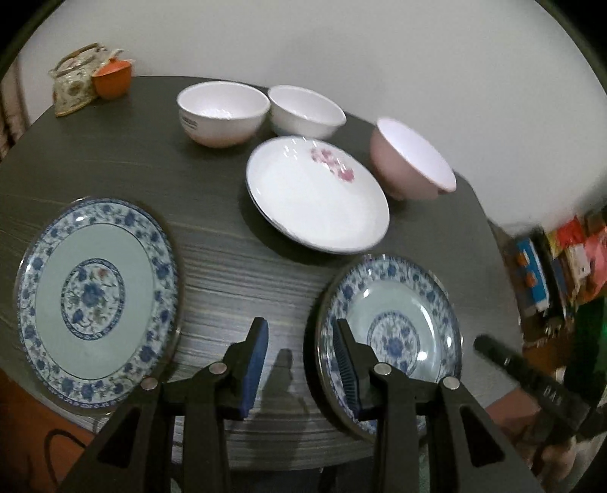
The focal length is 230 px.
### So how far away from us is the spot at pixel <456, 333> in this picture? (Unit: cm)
22.2 centimeters

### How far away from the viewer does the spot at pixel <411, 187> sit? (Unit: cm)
27.3 centimeters

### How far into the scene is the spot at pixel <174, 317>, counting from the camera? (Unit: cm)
15.2 centimeters

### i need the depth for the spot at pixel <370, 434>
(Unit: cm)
15.6 centimeters

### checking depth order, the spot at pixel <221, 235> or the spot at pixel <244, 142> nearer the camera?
the spot at pixel <221, 235>

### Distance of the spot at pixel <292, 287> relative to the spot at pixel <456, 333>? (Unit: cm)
20.2 centimeters

